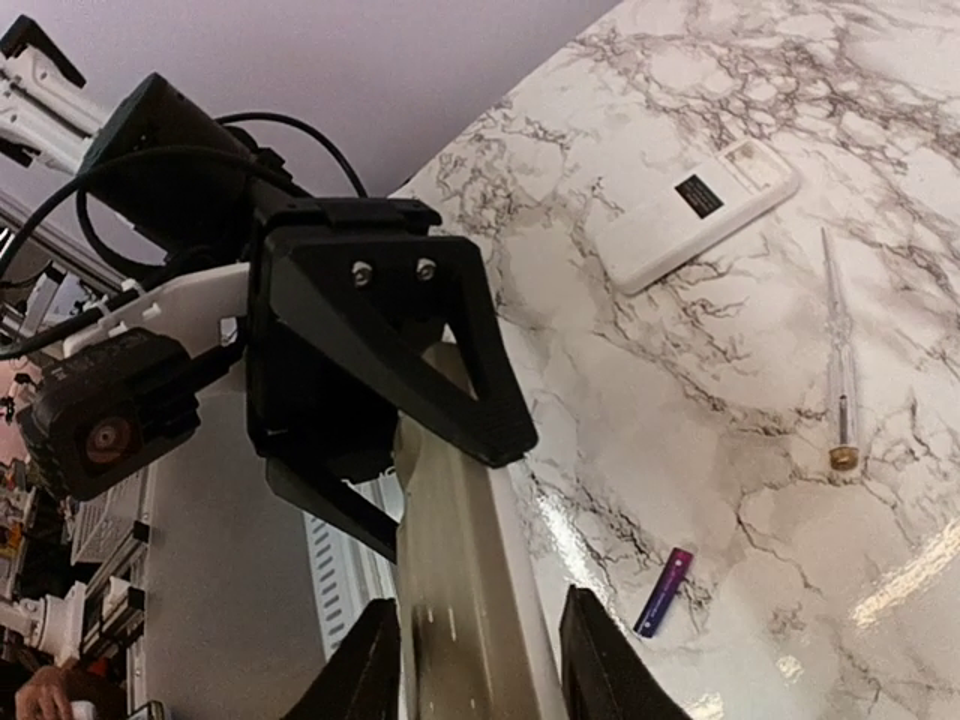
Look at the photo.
Would the left arm have the shorter reach to the white remote control at (728, 191), if arms stood at the photo's left and right edges? Return JSON. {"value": "no"}
Hit the dark purple battery at (675, 570) sideways toward the farthest side edge of the frame. Which way is that, right or left? Return JSON. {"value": "left"}
